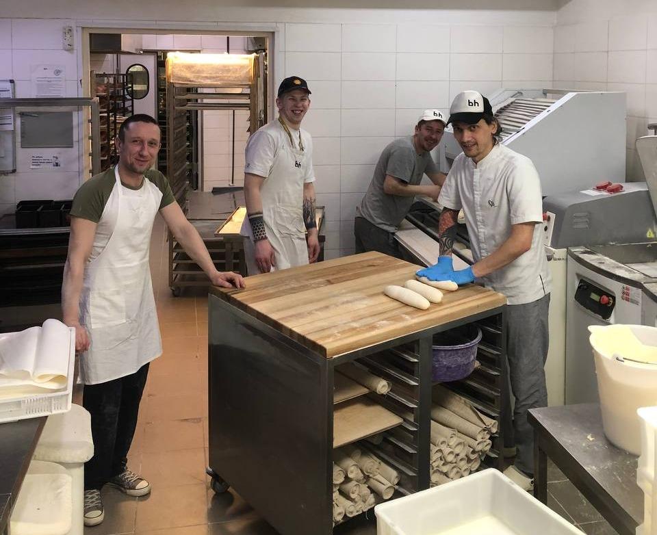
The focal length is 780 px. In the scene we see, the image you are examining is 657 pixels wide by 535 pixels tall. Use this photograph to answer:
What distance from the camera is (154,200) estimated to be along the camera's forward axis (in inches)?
118

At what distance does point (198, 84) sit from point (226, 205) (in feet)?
3.94

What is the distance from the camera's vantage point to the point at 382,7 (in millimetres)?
5324

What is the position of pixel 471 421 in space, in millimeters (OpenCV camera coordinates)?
(544, 586, 2955)

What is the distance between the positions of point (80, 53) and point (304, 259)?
91.4 inches

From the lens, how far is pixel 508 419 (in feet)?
10.3

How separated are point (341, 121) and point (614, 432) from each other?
3.86 metres

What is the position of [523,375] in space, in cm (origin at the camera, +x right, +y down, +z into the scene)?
(81, 44, 321)

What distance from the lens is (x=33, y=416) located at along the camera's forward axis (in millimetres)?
1867

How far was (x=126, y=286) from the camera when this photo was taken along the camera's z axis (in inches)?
116

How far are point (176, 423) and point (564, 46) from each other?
140 inches

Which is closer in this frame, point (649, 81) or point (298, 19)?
point (649, 81)

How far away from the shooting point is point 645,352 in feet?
6.43

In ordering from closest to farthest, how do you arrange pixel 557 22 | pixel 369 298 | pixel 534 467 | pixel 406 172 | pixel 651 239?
pixel 534 467 < pixel 369 298 < pixel 651 239 < pixel 406 172 < pixel 557 22

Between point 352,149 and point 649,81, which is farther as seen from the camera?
point 352,149

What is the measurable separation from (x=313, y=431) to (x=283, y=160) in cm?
175

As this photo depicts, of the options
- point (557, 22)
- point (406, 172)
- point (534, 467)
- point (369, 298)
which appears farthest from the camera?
point (557, 22)

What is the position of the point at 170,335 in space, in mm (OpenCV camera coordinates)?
(-1084, 468, 5352)

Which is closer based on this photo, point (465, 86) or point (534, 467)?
point (534, 467)

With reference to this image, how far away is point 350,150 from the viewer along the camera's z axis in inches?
215

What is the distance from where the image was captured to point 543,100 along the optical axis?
14.1 ft

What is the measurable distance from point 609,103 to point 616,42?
25.3 inches

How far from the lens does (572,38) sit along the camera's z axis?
5156 millimetres
